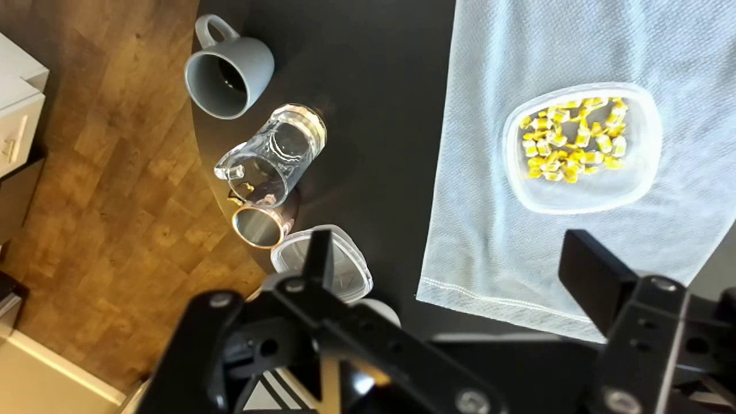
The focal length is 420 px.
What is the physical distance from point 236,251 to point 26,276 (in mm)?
1622

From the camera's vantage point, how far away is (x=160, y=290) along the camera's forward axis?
93.24 inches

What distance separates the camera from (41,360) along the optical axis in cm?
308.7

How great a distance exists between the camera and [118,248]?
88.30 inches

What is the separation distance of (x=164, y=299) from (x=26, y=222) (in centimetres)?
83.4

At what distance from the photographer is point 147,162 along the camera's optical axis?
184.1 cm

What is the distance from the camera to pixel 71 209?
214.3cm

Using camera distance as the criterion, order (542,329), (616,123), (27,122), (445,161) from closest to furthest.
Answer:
(616,123), (445,161), (542,329), (27,122)

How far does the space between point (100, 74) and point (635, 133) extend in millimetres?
1810

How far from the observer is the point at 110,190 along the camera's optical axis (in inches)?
78.60

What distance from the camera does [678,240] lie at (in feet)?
2.015

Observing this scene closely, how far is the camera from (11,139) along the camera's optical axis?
1.652 metres

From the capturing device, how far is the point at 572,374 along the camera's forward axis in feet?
0.281

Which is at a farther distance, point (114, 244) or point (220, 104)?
point (114, 244)

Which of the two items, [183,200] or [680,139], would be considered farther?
[183,200]

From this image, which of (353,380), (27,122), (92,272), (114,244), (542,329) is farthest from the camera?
(92,272)

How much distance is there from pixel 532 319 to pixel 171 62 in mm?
1465

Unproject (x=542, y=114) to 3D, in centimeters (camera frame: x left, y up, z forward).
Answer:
(-22.2, 12.2, 54.4)

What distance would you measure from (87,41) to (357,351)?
191.5cm

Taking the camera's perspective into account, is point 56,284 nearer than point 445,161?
No

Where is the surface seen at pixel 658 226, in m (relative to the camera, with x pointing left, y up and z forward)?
(-0.414, -0.026, 0.608)

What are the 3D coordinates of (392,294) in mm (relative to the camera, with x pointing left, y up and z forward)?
(-45, -172, 840)

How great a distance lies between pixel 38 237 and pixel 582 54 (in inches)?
111.43
